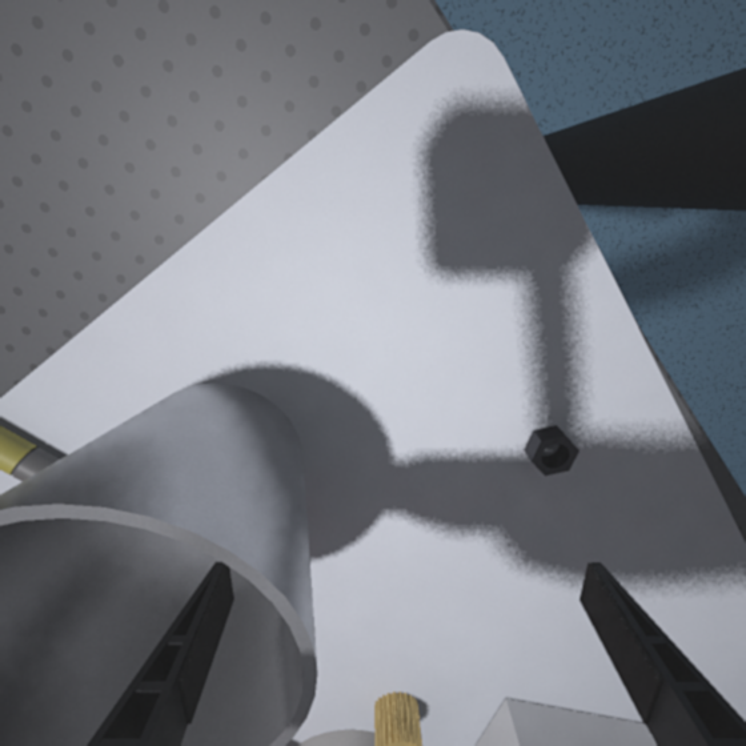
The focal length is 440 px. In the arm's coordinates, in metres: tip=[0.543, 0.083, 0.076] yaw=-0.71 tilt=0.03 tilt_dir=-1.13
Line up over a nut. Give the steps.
Nut: pixel (557, 457)
Going straight down, the gripper lands at: (391, 454)
Gap right in the picture ~ 0.065 m
Gap up in the picture ~ -0.001 m
Picture right, in the arm's axes = (cos(yaw), sin(yaw)) = (cos(-0.71), sin(-0.71)) = (0.758, -0.652)
Picture up, in the arm's axes = (-sin(yaw), cos(yaw)) = (0.652, 0.758)
Move = gap right * picture right + gap up * picture up = 0.065 * (0.758, -0.652) + (-0.001) * (0.652, 0.758) = (0.049, -0.043) m
Goal = tip + move = (0.543, 0.083) + (0.049, -0.043) = (0.592, 0.040) m
Distance to move = sqrt(0.049**2 + (-0.043)**2) = 0.065 m
Already lined up (within 0.02 m)? 0.065 >= 0.02, so no
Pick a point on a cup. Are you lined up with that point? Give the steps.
Cup: pixel (137, 581)
Going straight down, the gripper lands at: (391, 454)
Gap right in the picture ~ -0.086 m
Gap up in the picture ~ -0.025 m
Picture right, in the arm's axes = (cos(yaw), sin(yaw)) = (cos(-0.71), sin(-0.71)) = (0.758, -0.652)
Picture up, in the arm's axes = (-sin(yaw), cos(yaw)) = (0.652, 0.758)
Move = gap right * picture right + gap up * picture up = -0.086 * (0.758, -0.652) + (-0.025) * (0.652, 0.758) = (-0.081, 0.037) m
Goal = tip + move = (0.543, 0.083) + (-0.081, 0.037) = (0.462, 0.120) m
Distance to move = sqrt((-0.081)**2 + 0.037**2) = 0.089 m
Lined up (within 0.02 m)? 0.089 >= 0.02, so no
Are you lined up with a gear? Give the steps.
Gear: pixel (397, 721)
Going straight down, the gripper lands at: (391, 454)
Gap right in the picture ~ 0.006 m
Gap up in the picture ~ -0.143 m
Picture right, in the arm's axes = (cos(yaw), sin(yaw)) = (cos(-0.71), sin(-0.71)) = (0.758, -0.652)
Picture up, in the arm's axes = (-sin(yaw), cos(yaw)) = (0.652, 0.758)
Move = gap right * picture right + gap up * picture up = 0.006 * (0.758, -0.652) + (-0.143) * (0.652, 0.758) = (-0.089, -0.112) m
Goal = tip + move = (0.543, 0.083) + (-0.089, -0.112) = (0.454, -0.029) m
Distance to move = sqrt((-0.089)**2 + (-0.112)**2) = 0.143 m
Lined up (within 0.02 m)? 0.143 >= 0.02, so no
